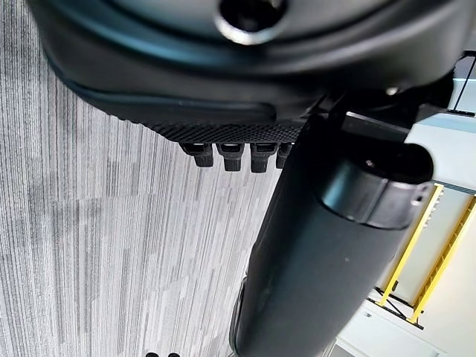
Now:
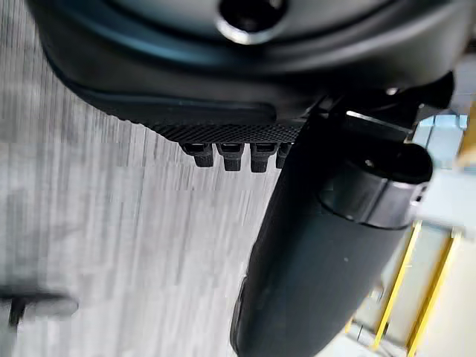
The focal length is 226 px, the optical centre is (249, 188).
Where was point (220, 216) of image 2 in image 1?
hidden
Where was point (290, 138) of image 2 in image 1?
on the gripper
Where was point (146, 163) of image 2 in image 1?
hidden
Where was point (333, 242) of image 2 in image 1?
on the gripper
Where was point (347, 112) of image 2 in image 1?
on the gripper
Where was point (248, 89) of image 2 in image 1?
on the gripper
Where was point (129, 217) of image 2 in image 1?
hidden
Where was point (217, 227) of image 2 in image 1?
hidden
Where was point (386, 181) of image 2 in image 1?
on the gripper
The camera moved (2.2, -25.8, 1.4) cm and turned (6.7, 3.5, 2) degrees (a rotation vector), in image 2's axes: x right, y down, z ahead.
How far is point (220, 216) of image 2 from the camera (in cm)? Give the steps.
Match in image 1: hidden, so can't triangulate
Depth by eye ~ 101.1 cm
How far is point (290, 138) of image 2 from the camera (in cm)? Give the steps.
Match in image 1: it moves with the camera, so can't triangulate
Depth by eye ~ 11.0 cm
